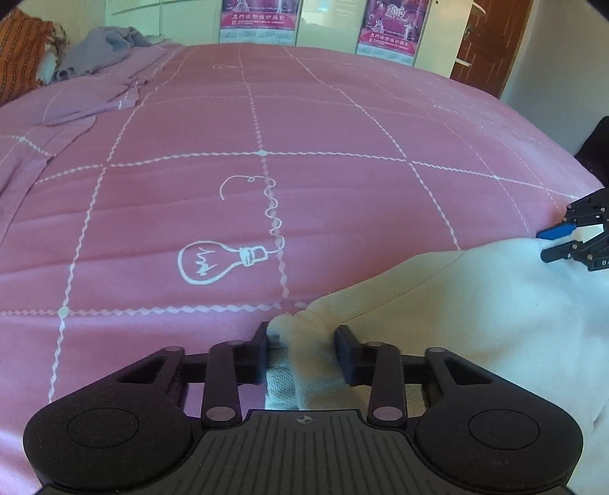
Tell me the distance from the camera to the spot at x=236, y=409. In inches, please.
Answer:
2.4 inches.
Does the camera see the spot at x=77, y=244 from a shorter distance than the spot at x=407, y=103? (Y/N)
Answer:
Y.
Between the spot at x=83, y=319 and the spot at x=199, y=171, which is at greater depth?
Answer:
The spot at x=199, y=171.
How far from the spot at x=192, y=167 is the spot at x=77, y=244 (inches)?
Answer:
3.6 inches.
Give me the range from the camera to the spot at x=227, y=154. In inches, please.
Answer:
7.3 inches.
